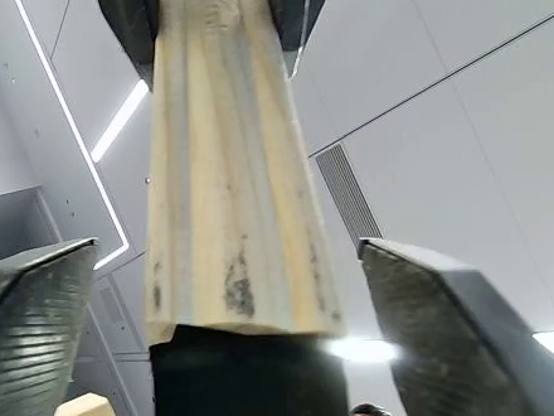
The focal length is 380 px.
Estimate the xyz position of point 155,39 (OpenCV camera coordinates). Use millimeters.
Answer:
(-36, -49, 112)

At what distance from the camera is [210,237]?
0.069 metres

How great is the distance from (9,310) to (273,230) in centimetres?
4.8

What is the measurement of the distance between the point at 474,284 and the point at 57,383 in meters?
0.084

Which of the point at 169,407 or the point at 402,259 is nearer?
the point at 169,407

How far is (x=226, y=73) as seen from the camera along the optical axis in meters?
0.098

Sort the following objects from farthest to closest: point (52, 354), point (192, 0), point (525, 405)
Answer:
point (192, 0) > point (52, 354) > point (525, 405)

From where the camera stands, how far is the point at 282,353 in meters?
0.062

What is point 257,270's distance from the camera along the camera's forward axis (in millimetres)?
66

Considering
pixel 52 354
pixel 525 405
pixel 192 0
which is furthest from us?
pixel 192 0

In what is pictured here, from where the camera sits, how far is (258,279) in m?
0.065

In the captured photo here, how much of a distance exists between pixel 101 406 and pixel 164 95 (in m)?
0.138

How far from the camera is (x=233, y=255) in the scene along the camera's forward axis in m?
0.067

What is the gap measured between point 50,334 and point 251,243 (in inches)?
1.80

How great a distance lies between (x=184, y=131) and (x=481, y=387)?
72 mm

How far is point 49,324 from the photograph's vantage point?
72mm

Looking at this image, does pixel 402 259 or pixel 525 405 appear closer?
pixel 525 405

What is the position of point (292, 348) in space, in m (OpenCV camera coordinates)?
(0.002, 0.023, 0.062)

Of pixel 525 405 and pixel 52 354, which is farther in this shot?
pixel 52 354

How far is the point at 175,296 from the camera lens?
6.3cm

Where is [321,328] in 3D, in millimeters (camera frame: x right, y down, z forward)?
(7, 20, 62)

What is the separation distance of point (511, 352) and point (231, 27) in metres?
0.099

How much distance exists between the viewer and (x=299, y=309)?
2.50 inches
